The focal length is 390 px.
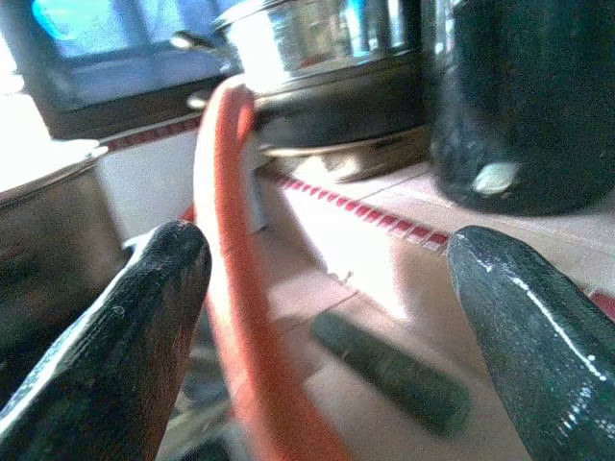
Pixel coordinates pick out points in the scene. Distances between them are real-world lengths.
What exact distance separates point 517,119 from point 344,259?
0.681 ft

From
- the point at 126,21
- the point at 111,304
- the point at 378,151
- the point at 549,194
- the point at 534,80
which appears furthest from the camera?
the point at 126,21

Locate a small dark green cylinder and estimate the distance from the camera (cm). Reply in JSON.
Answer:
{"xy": [388, 370], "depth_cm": 29.4}

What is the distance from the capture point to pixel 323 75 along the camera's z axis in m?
0.386

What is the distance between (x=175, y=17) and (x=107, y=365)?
66.2 cm

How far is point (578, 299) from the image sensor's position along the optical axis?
0.211 feet

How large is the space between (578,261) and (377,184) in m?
0.221

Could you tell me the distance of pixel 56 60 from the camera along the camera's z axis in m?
0.536

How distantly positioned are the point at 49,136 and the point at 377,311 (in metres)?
0.514

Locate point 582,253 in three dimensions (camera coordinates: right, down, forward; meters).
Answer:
(0.176, 0.015, 0.250)

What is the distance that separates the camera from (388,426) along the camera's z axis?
0.272 meters

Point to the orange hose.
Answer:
(232, 288)

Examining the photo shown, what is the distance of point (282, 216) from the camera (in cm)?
52.1

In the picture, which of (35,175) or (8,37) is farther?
(8,37)

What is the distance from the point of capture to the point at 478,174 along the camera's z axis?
0.290m

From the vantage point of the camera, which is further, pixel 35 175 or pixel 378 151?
pixel 378 151

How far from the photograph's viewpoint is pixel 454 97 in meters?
0.282

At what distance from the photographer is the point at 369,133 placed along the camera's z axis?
414 mm

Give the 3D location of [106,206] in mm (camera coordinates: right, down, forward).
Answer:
(-183, -21, 341)
